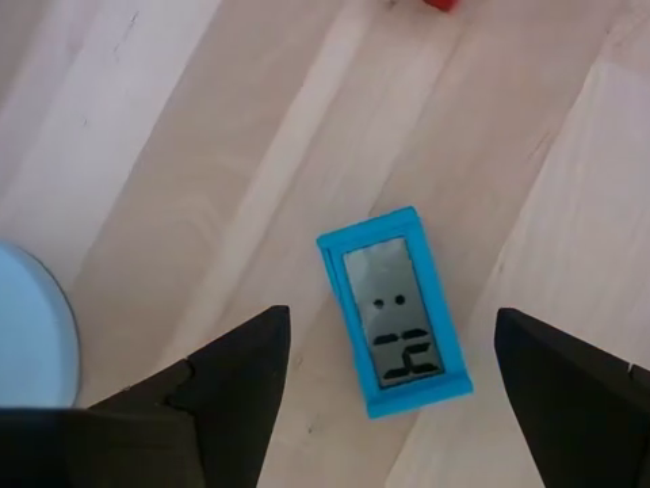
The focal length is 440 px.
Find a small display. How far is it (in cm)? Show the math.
Pixel: (381, 275)
Edges: (372, 246), (412, 380)
Size in the image = sqrt((412 - 372)^2 + (380 - 246)^2) = 140 px
Actual size ≈ 4.6 cm
Distance = focal length * actual size / size in the image = 440 * 4.6 / 140 = 14.5 cm
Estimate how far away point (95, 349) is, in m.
0.17
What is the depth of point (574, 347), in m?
0.08
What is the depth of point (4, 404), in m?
0.16
